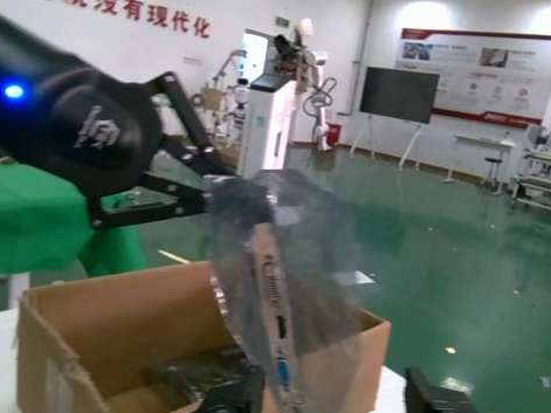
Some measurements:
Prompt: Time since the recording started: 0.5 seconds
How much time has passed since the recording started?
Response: 0.5 seconds have passed since the recording started.

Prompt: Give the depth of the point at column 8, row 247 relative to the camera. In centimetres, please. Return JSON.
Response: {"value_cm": 99.9}

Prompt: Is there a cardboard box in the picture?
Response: Yes, there is an open cardboard box.

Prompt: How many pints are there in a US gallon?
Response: There are 8 pints in a US gallon.

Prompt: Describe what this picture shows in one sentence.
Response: A black robot gripper holds a clear plastic bag with a long, narrow item in it over an open cardboard box, in a large room with a shiny green floor.

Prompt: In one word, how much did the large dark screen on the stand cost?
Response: Unknown.

